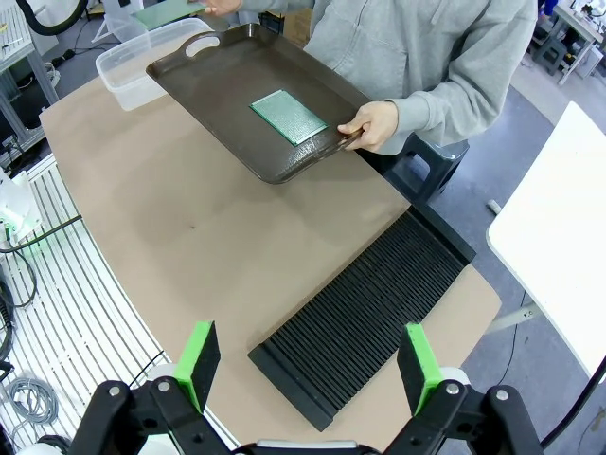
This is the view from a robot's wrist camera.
What is the distance between pixel <88, 122> and pixel <337, 49>, measured point to point? Answer in mm. Digits only.
658
What is the distance between pixel <351, 80> and pixel <37, 44>, measured point to point? Answer in mm. Digits only.
2738
What is the distance between pixel <489, 209> and pixel <104, 417>, measured point to point? Answer in mm. Digits only.
2135
distance from camera to pixel <489, 209>? Answer in mm. Digits only.
1843
Which lies at a shorter distance from the camera: pixel <337, 49> or pixel <428, 55>?
pixel <428, 55>
Which one is less deep in the scene, pixel <104, 417> or pixel <37, 44>?
pixel <104, 417>
How far back from the lens is pixel <351, 80>? Answer in mm. Digits only.
719
what is distance of pixel <88, 122> to the camera
Answer in mm. Digits only.
739
